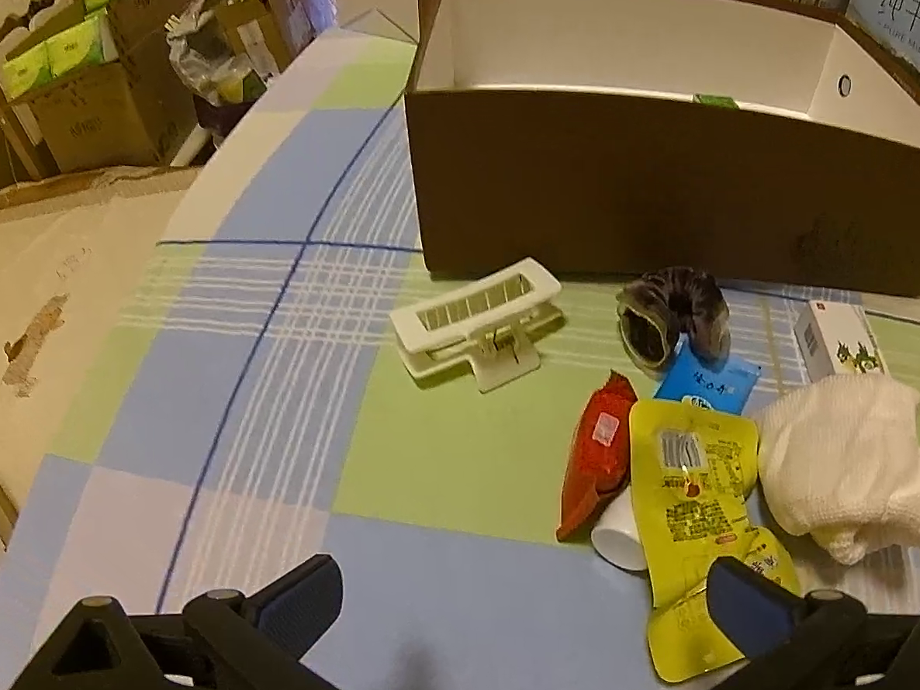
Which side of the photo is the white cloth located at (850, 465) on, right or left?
right
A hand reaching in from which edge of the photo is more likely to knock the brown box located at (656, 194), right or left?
right
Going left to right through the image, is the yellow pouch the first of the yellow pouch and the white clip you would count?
no
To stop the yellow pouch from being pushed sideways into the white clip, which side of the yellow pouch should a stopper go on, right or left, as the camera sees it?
left
